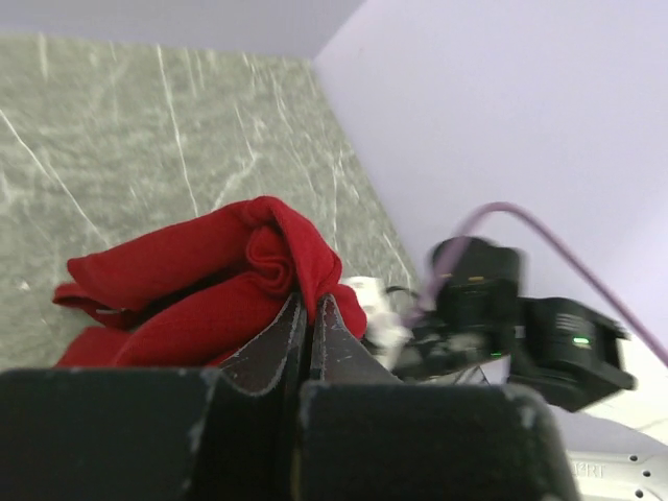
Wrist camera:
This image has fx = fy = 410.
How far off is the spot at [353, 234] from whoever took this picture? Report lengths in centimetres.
About 73.2 cm.
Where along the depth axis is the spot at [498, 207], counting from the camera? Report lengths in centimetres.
It's roughly 70.1 cm from the lens.
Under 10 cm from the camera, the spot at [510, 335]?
No
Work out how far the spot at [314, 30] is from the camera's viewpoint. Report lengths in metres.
0.769 m, roughly.
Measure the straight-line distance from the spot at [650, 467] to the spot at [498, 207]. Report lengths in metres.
roughly 0.414 m
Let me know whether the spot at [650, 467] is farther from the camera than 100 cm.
No
